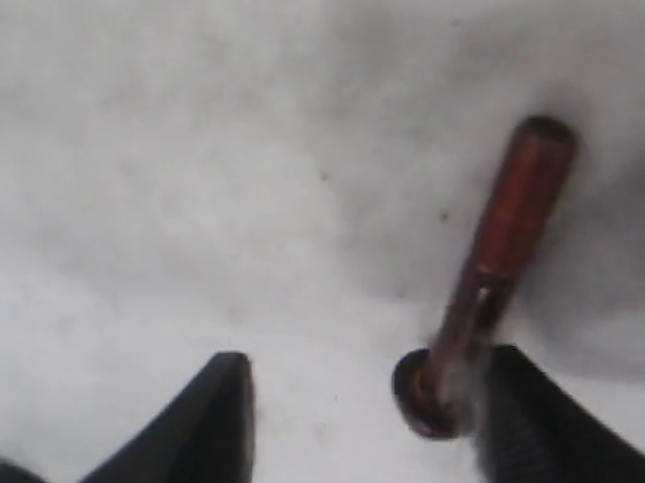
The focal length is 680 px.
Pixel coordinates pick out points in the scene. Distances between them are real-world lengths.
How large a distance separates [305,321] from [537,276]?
0.061 metres

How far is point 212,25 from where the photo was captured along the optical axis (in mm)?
117

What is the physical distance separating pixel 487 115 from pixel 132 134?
0.259ft

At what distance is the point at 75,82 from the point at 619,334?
0.117 m

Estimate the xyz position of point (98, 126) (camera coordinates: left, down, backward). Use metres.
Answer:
(0.048, -0.025, -0.149)

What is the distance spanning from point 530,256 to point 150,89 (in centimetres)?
7.9

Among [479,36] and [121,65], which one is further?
[121,65]

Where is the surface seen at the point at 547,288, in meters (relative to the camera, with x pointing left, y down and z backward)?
(-0.040, 0.008, -0.119)

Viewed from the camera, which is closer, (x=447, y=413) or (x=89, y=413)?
(x=447, y=413)

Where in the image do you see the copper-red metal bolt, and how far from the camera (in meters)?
(508, 233), 0.104 meters

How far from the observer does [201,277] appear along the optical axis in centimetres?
16.9

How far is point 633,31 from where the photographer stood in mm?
85

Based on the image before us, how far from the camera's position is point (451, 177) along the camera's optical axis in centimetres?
11.4

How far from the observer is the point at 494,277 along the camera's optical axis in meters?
0.110

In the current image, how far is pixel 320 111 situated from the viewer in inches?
4.64

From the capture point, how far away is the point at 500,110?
0.332ft

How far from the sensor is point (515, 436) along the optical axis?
9.8 cm

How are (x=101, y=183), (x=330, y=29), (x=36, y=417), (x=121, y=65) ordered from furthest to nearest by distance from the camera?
(x=36, y=417) > (x=101, y=183) > (x=121, y=65) > (x=330, y=29)
